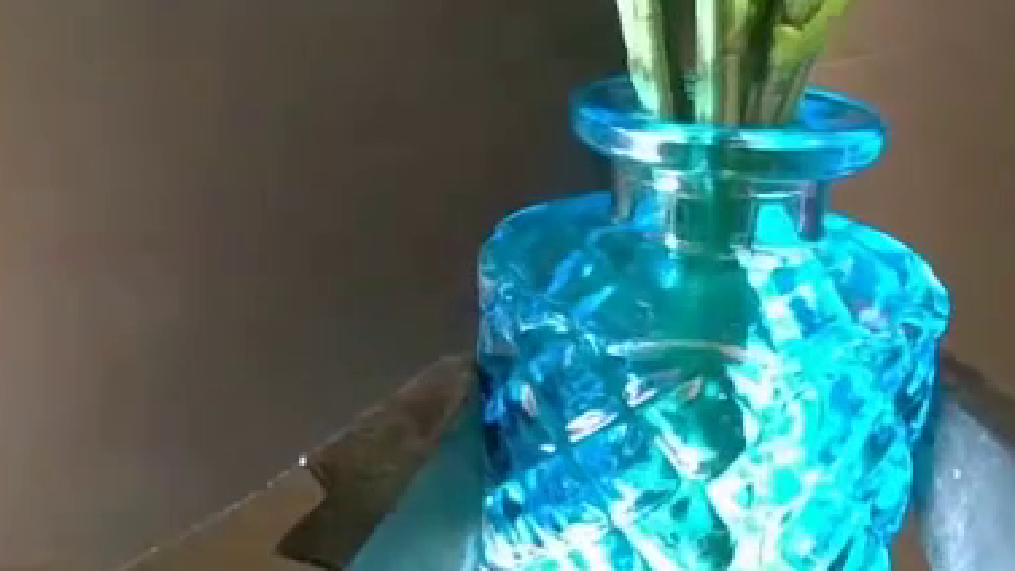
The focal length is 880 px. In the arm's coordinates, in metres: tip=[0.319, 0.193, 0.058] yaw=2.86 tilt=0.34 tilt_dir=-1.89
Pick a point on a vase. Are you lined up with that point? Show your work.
Vase: at (714, 324)
Spot straight below the gripper: (698, 402)
Offset right in the picture ≈ -0.001 m
Offset up in the picture ≈ 0.012 m
Picture right, in the arm's axes = (cos(yaw), sin(yaw)) = (cos(2.86), sin(2.86)) = (-0.961, 0.278)
Picture up, in the arm's axes = (-sin(yaw), cos(yaw)) = (-0.278, -0.961)
Move = offset right × picture right + offset up × picture up = -0.001 × (-0.961, 0.278) + 0.012 × (-0.278, -0.961) = (-0.002, -0.012) m
Goal = tip + move = (0.319, 0.193) + (-0.002, -0.012) = (0.317, 0.181) m
Length of the move = √((-0.002)² + (-0.012)²) = 0.012 m
Lined up (within 0.02 m)? 0.012 < 0.02, so yes
